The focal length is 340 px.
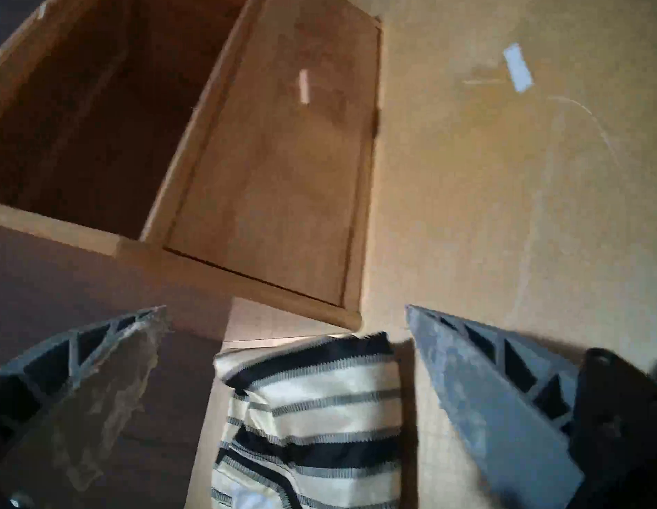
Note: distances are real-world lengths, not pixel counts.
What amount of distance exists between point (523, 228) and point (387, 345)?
0.10 m

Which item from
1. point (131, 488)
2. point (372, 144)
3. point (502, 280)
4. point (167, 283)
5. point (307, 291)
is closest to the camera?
point (502, 280)

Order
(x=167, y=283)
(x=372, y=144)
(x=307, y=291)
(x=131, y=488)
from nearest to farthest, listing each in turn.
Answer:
(x=167, y=283), (x=307, y=291), (x=372, y=144), (x=131, y=488)

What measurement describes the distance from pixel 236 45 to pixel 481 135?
216mm

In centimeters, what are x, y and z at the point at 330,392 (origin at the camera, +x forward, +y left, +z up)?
(18.9, -0.2, -7.7)

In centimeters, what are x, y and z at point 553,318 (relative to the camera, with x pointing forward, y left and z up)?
(14.9, -10.1, -3.0)

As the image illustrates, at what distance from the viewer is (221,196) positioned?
228 mm

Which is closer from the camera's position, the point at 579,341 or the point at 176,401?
the point at 579,341

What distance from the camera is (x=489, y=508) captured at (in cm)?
14.1

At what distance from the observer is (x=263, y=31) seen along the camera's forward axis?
0.29 metres

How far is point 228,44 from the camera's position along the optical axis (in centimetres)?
26.3

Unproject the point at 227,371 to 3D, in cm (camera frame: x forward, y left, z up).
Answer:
(24.3, 7.3, -8.7)

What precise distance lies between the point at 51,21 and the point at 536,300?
0.42 metres

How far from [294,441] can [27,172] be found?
0.41m

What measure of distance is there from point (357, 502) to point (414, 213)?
0.18 meters

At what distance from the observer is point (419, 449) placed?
0.606 feet

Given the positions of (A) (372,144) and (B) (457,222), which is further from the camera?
(A) (372,144)

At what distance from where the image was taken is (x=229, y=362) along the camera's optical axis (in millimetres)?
247

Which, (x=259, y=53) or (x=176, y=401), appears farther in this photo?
(x=176, y=401)

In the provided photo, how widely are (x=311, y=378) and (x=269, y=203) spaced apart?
0.13m

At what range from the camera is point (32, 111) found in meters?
0.27

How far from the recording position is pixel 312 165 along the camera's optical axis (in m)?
0.28

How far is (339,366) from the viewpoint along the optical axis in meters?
0.19
